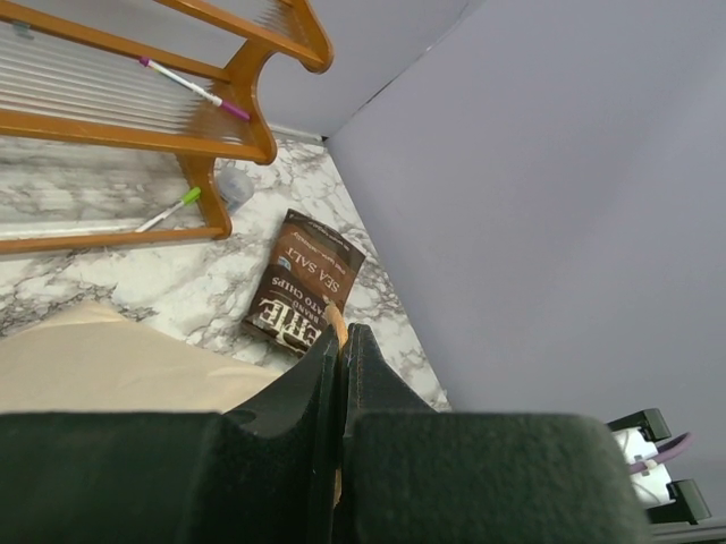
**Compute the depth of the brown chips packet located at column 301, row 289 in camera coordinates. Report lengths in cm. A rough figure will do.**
71 centimetres.

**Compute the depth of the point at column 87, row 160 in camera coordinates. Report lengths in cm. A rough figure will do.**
56 centimetres.

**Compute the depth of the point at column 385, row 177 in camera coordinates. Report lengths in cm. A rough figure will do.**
103 centimetres.

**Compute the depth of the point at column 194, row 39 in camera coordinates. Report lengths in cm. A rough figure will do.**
59 centimetres.

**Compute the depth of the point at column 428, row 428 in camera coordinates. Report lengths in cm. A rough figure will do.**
3 centimetres.

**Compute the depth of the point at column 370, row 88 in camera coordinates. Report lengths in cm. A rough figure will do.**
98 centimetres.

